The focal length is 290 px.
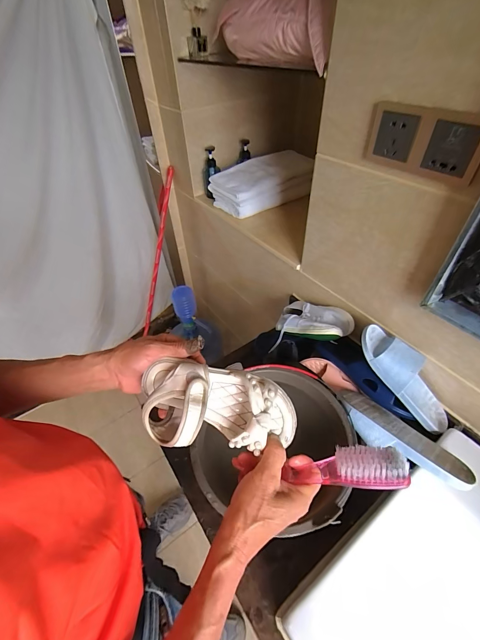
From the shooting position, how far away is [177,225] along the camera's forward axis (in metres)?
1.383

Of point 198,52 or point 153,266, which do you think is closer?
point 198,52

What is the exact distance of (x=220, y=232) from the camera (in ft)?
3.877

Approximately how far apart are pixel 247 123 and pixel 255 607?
134.5 centimetres

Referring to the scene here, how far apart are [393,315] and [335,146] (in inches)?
14.46

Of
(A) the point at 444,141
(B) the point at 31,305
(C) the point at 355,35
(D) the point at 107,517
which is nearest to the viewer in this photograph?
(D) the point at 107,517

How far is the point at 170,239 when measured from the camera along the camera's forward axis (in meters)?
1.470

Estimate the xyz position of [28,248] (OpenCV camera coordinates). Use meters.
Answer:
(-0.823, -0.279, 1.130)

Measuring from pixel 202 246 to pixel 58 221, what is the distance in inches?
22.78

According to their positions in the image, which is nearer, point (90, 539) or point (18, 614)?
point (18, 614)

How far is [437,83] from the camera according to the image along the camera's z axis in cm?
40.9

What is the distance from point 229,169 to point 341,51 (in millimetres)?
609

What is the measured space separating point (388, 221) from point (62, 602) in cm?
66.5

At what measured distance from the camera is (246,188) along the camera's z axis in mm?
968

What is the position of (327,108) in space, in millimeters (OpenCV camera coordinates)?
(166, -403, 546)

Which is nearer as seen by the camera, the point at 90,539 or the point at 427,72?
the point at 90,539

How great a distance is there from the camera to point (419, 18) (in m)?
0.417

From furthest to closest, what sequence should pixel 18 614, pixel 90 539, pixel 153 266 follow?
1. pixel 153 266
2. pixel 90 539
3. pixel 18 614

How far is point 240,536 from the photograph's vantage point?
298 millimetres

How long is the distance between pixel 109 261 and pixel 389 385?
46.32 inches

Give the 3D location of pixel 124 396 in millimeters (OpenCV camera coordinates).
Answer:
(-588, 387, 1504)

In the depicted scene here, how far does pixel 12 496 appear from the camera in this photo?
0.204 m

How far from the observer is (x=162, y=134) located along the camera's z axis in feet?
3.668
